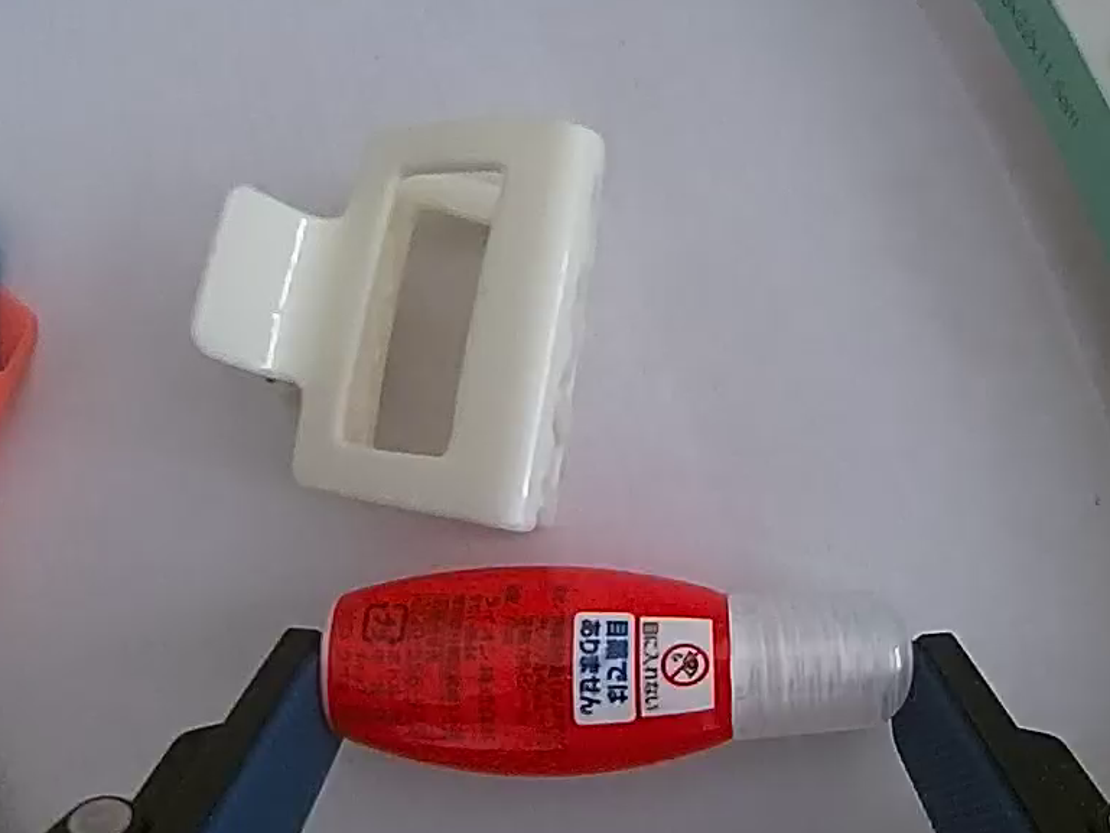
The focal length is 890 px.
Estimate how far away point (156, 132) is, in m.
0.146
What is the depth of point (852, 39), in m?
0.146
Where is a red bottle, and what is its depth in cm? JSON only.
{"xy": [508, 664], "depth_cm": 10.6}
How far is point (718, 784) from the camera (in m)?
0.127
